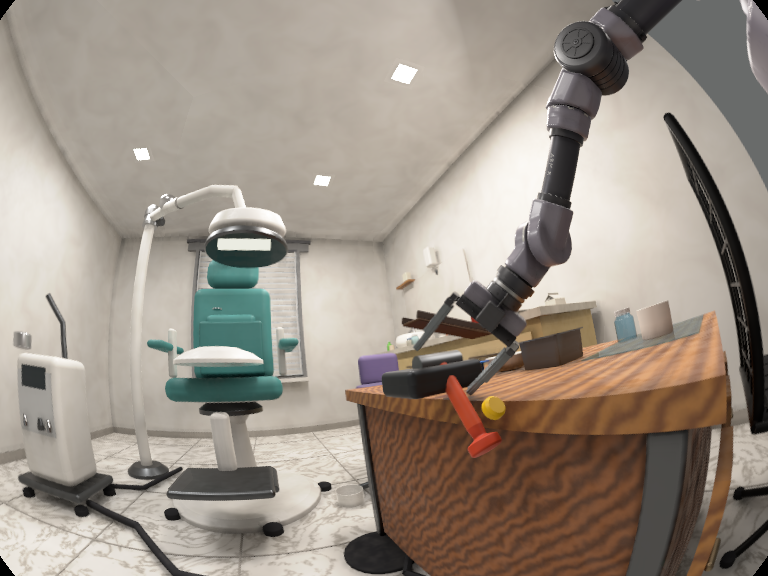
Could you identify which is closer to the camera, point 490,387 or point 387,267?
point 490,387

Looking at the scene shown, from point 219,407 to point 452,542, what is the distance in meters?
1.428

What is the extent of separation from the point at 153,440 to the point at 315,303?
10.357 ft

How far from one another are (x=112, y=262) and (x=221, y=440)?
3938mm

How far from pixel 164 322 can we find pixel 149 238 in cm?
178.7

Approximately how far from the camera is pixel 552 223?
34.8cm

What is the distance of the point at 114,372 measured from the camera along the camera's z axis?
8.498 feet

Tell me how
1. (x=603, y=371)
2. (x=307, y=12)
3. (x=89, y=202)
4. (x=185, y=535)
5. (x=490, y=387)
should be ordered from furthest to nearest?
1. (x=89, y=202)
2. (x=307, y=12)
3. (x=185, y=535)
4. (x=490, y=387)
5. (x=603, y=371)

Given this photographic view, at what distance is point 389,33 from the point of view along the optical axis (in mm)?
1460

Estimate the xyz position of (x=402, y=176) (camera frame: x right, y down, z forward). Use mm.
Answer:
(225, -1358, 3252)

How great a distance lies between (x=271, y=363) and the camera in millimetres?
2014

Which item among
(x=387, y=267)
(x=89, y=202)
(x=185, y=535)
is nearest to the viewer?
(x=185, y=535)

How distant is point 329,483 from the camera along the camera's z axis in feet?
5.271

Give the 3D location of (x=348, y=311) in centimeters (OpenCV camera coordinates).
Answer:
(-55.2, 36.5, 435.3)

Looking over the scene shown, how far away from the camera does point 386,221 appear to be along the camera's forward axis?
4302 mm

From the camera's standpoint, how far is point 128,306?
2952 millimetres

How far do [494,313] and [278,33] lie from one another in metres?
2.231

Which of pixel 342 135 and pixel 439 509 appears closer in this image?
pixel 439 509

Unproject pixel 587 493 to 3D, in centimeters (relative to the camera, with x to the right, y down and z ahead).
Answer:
(30.4, 30.7, 26.2)

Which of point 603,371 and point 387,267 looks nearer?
point 603,371

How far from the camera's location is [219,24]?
1079 mm

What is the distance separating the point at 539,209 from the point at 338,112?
2424 mm

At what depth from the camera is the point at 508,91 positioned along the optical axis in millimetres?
2013
